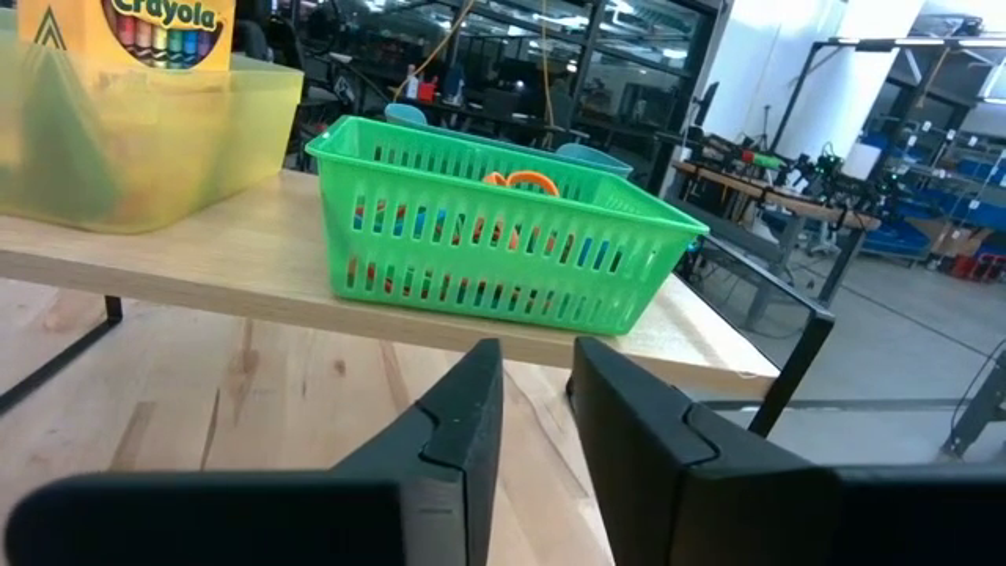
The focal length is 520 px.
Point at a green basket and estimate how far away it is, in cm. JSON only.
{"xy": [451, 244], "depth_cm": 19.2}
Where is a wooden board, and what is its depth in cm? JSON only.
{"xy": [236, 261], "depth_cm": 21.5}
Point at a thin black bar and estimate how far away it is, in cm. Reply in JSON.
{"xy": [43, 374], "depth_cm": 32.6}
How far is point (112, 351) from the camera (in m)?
0.361
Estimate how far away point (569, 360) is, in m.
0.217
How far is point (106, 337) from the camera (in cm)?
37.3
